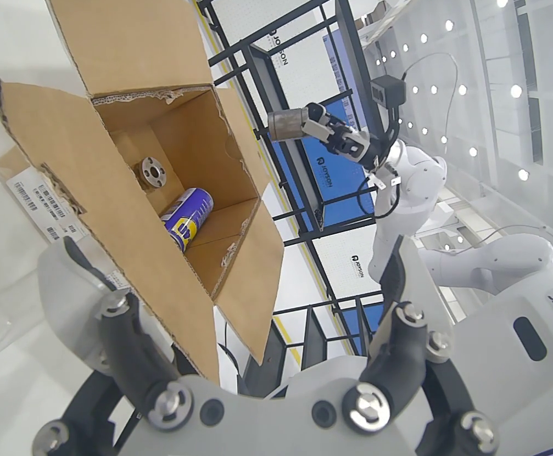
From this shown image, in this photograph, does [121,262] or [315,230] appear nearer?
[121,262]

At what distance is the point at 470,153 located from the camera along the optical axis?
15.764 feet

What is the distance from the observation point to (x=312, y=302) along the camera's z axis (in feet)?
11.169

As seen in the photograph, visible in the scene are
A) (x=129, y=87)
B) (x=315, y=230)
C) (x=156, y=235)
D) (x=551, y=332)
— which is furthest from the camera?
(x=315, y=230)

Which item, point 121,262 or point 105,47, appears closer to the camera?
point 121,262

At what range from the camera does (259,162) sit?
633mm

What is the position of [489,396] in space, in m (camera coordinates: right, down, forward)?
(0.283, 0.223, 0.333)

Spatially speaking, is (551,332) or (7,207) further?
(551,332)

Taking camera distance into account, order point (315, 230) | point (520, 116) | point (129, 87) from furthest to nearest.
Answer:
point (520, 116) > point (315, 230) > point (129, 87)

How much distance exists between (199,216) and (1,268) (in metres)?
0.275

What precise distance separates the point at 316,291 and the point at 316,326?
6.078 feet

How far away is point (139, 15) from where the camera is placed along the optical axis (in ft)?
0.898

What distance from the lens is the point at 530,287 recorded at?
38.2cm

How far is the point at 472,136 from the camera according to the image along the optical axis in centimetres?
466.7

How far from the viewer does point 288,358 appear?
219.2cm

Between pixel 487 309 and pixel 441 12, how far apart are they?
5.764 meters

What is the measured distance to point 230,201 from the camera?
559 mm

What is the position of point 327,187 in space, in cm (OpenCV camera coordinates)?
(64.0, -50.9, 332.4)

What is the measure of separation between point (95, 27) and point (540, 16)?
16.314 ft

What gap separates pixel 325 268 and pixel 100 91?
377.2cm

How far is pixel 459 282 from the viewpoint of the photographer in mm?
623

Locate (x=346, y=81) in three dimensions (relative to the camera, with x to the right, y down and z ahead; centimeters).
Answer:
(74.6, -156.6, 278.7)

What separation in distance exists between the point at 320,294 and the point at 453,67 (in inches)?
176.67
